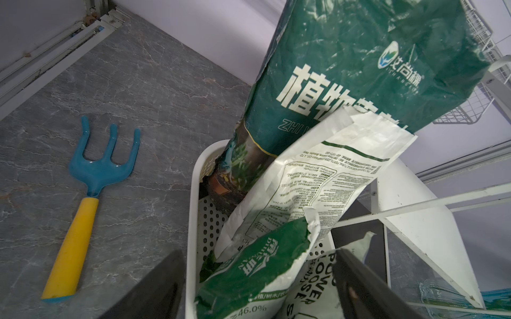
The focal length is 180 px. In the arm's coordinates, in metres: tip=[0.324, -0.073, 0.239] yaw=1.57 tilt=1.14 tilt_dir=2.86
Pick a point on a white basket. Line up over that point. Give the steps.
White basket: pixel (206, 219)
Where the gripper would land: (191, 272)
Error right in the image ≈ 0.031 m
Error up in the image ≈ 0.076 m
Image right, in the arm's axes = (cos(yaw), sin(yaw)) = (cos(1.57), sin(1.57)) = (0.001, 1.000)
Image up, in the arm's axes = (-sin(yaw), cos(yaw)) = (-1.000, 0.001)
Move = error right × image right + error up × image up = 0.031 × (0.001, 1.000) + 0.076 × (-1.000, 0.001) = (-0.076, 0.031) m
Target = tip + move = (0.324, -0.073) + (-0.076, 0.031) = (0.248, -0.042) m
Length of the move = √((-0.076)² + 0.031²) = 0.082 m
Lined up before moving (within 0.02 m)? 0.082 ≥ 0.02, so no
